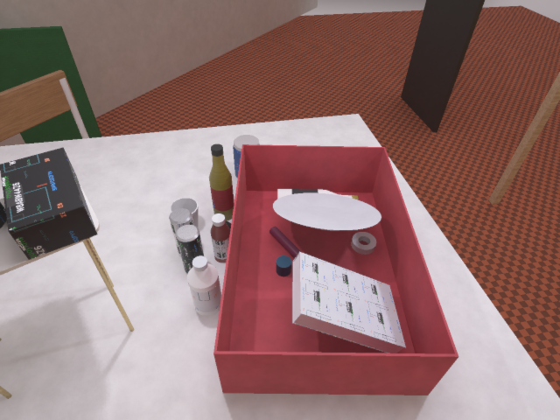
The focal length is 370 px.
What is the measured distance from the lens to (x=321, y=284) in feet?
2.463

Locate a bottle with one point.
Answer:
[205,287]

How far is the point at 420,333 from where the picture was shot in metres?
0.751

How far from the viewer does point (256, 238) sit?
39.45 inches

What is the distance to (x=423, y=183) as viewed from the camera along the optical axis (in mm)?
2410

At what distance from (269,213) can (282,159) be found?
15.9 cm

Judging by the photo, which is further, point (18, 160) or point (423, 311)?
point (423, 311)

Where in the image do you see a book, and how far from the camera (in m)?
[345,304], 0.739 m

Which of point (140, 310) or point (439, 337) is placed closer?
point (439, 337)

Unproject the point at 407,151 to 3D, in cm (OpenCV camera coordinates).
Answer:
(92.0, -42.0, 266.5)

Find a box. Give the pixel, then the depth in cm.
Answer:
(45, 203), 53.9 cm

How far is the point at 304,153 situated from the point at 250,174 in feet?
0.575

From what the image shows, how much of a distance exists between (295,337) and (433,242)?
0.476m

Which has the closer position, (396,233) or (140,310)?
(140,310)

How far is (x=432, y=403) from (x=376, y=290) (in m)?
0.235

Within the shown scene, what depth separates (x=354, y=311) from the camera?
737 millimetres

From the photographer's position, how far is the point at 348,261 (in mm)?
952

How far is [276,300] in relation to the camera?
864mm

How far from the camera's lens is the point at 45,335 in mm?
794

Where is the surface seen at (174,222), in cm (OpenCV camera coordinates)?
(-24.6, 3.0, 86.1)
